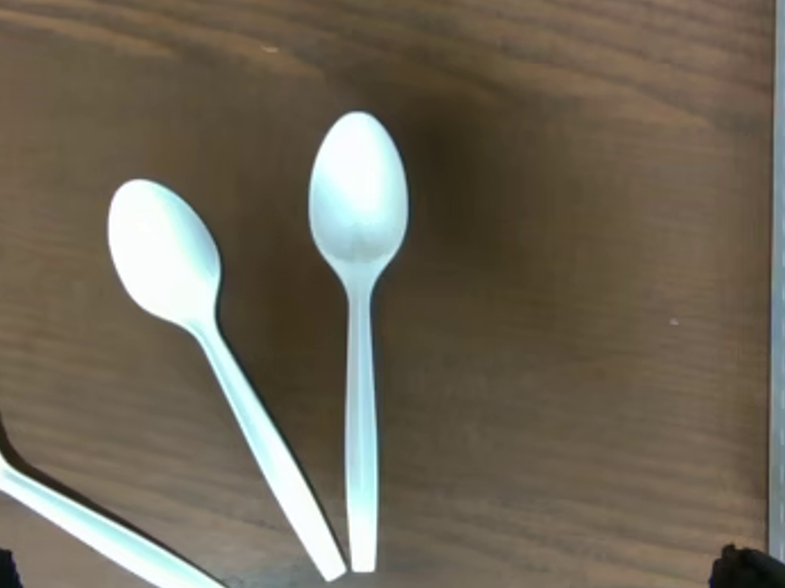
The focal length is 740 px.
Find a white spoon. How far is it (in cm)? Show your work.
Position in the image: (359, 182)
Opposite edges: (358, 112), (358, 570)
Apparent span = 570 - 112 = 458 px
Actual span ≈ 17.0 cm
Depth = focal length × actual span / apparent span = 740 × 17.0 / 458 = 27.5 cm
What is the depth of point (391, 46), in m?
0.30
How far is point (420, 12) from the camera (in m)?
0.31
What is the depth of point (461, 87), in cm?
30.0
